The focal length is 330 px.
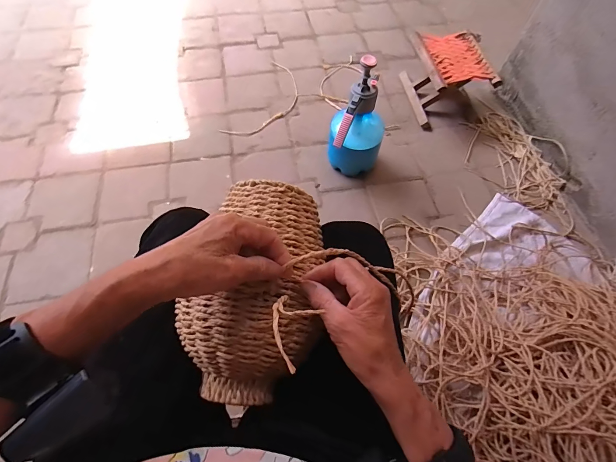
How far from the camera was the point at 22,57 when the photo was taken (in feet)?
4.20

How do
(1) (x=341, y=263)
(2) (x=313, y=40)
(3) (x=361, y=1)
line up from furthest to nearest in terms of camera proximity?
(3) (x=361, y=1) > (2) (x=313, y=40) > (1) (x=341, y=263)

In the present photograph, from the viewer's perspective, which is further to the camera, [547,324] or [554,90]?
[554,90]

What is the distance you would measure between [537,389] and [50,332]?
86.5 cm

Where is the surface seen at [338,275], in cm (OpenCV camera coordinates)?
(3.0, 4.3, 32.0)

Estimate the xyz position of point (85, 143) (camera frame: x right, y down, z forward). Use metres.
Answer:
(-0.745, -0.293, 1.115)

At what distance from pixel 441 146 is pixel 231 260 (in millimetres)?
1116

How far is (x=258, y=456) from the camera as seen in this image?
261mm

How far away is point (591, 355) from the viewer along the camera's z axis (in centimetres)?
70.3

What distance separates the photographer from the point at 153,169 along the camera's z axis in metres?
1.06

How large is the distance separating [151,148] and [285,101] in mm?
502

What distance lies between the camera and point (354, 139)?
939mm

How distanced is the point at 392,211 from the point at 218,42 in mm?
1065

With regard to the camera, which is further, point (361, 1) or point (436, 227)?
point (361, 1)

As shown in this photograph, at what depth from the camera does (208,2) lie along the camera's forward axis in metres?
1.55

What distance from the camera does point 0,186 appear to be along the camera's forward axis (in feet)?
3.36

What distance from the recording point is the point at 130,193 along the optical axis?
100.4 cm

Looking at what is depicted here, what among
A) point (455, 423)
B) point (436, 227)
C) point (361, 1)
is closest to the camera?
point (455, 423)

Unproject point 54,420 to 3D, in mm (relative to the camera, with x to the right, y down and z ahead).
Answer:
(-169, 126, 221)

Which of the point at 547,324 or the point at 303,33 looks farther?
the point at 303,33

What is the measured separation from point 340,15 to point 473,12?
612 mm

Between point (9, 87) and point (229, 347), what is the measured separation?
1499mm

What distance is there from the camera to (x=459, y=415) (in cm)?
75.3
